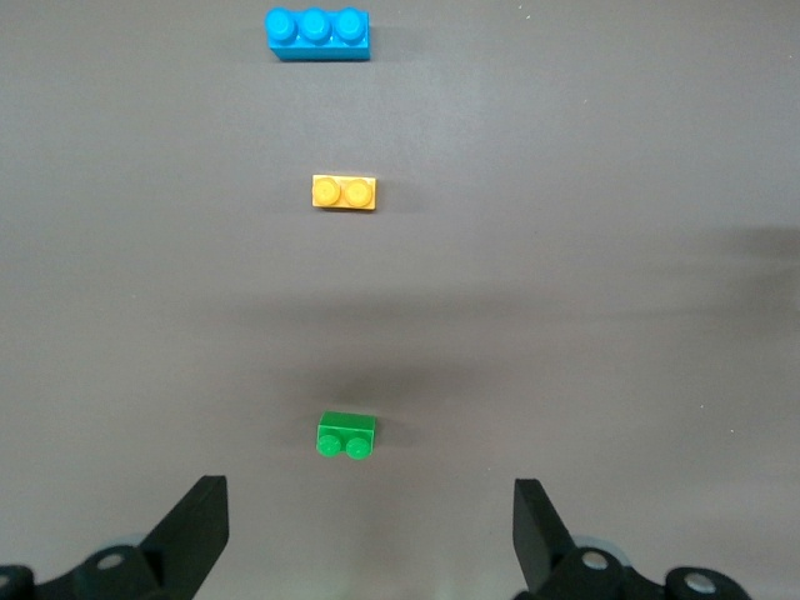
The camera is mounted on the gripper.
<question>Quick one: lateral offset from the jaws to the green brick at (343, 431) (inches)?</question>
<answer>2 left</answer>
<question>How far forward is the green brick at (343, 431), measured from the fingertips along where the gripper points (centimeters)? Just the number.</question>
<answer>37</answer>
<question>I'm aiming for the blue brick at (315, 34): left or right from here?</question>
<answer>left</answer>
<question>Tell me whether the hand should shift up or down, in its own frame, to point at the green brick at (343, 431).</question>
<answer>down</answer>
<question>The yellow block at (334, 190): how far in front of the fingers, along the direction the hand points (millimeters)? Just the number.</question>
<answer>326</answer>
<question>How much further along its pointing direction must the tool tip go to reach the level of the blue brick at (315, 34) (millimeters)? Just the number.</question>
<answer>302</answer>
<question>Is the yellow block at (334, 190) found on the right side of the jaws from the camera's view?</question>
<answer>Nope.</answer>
